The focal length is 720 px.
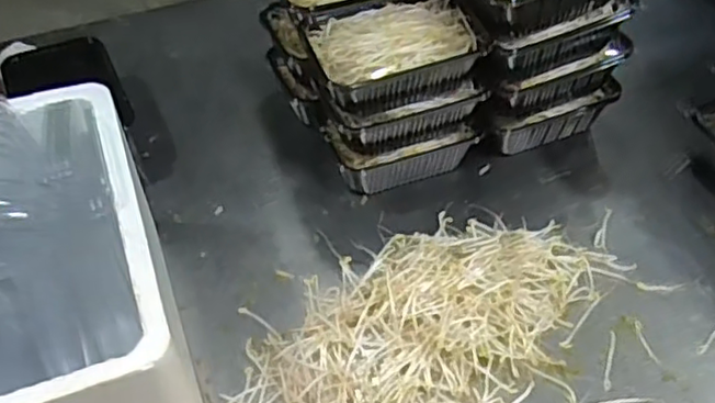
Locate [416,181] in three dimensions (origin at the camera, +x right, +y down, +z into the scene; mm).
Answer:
(70, -24, 859)

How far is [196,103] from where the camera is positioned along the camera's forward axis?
93.8 cm

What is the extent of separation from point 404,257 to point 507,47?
0.806 ft

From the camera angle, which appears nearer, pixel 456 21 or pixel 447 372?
pixel 447 372

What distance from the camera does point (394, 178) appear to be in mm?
847

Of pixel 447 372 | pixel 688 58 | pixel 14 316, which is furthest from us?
pixel 688 58

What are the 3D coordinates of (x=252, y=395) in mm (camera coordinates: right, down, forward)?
(-98, 182, 679)

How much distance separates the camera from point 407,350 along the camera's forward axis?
693 millimetres

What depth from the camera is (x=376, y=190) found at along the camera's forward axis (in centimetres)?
84.9

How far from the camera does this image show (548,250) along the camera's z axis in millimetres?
774

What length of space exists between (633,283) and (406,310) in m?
0.251

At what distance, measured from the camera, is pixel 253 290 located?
759 millimetres

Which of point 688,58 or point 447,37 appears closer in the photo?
point 447,37

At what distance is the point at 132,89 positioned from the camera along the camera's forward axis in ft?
3.133

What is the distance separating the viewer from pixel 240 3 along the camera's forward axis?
1.153 metres

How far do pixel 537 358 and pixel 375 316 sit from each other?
0.541ft

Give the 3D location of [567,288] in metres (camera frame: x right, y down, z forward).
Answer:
(0.221, 0.091, 0.747)

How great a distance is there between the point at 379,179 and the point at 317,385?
268mm

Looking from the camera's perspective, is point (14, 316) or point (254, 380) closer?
point (14, 316)

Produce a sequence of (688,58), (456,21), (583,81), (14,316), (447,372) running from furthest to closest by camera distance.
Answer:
1. (688,58)
2. (583,81)
3. (456,21)
4. (447,372)
5. (14,316)

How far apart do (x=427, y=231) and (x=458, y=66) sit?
18.5 centimetres

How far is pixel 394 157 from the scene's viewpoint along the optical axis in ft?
2.668

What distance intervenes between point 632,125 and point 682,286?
26.7 centimetres
